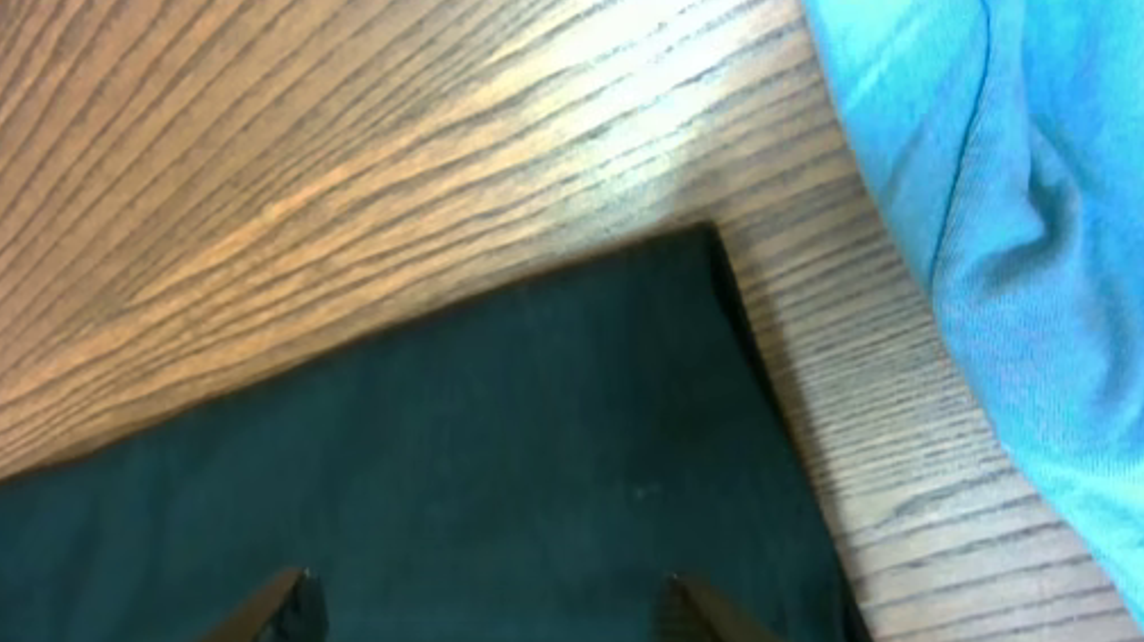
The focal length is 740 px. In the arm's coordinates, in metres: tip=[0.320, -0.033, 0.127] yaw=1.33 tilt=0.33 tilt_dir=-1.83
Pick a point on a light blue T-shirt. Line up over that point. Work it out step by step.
Light blue T-shirt: at (1020, 46)
Going straight down, the gripper lands at: (641, 278)
Error right in the image ≈ 0.073 m
Error up in the image ≈ 0.064 m
Image right, in the arm's axes = (cos(yaw), sin(yaw)) = (cos(1.33), sin(1.33)) = (0.238, 0.971)
Image up, in the arm's axes = (-sin(yaw), cos(yaw)) = (-0.971, 0.238)
Move = error right * image right + error up * image up = 0.073 * (0.238, 0.971) + 0.064 * (-0.971, 0.238) = (-0.045, 0.086) m
Target = tip + move = (0.320, -0.033) + (-0.045, 0.086) = (0.275, 0.053) m
Length of the move = sqrt((-0.045)^2 + 0.086^2) = 0.097 m
Lined up before the move (within 0.02 m)? 0.097 >= 0.02, so no
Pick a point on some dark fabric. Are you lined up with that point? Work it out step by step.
Dark fabric: at (525, 454)
Going straight down, the gripper lands at: (641, 278)
Error right in the image ≈ -0.032 m
Error up in the image ≈ -0.066 m
Image right, in the arm's axes = (cos(yaw), sin(yaw)) = (cos(1.33), sin(1.33)) = (0.238, 0.971)
Image up, in the arm's axes = (-sin(yaw), cos(yaw)) = (-0.971, 0.238)
Move = error right * image right + error up * image up = -0.032 * (0.238, 0.971) + (-0.066) * (-0.971, 0.238) = (0.056, -0.047) m
Target = tip + move = (0.320, -0.033) + (0.056, -0.047) = (0.376, -0.080) m
Length of the move = sqrt(0.056^2 + (-0.047)^2) = 0.073 m
Lined up (within 0.02 m)? 0.073 >= 0.02, so no
